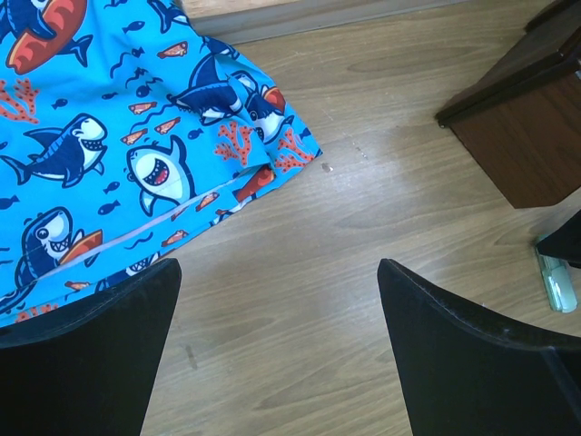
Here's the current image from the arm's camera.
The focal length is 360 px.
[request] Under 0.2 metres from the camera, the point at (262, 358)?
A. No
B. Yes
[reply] A
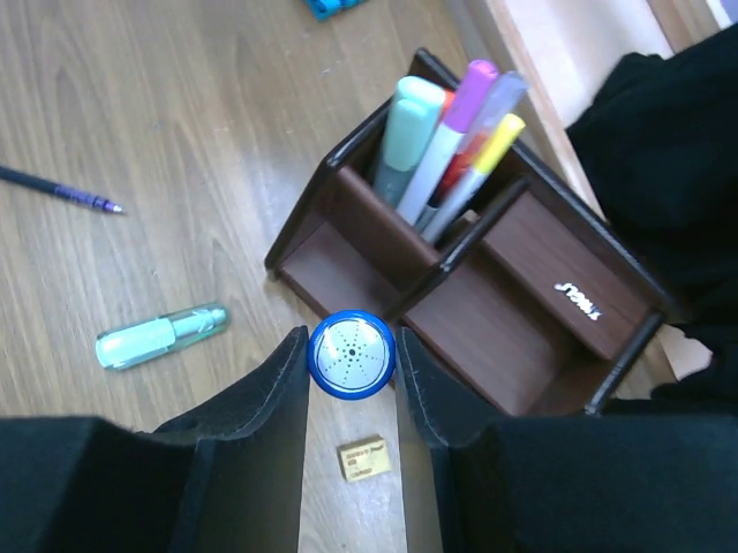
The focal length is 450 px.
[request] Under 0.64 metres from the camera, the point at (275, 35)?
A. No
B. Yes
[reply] B
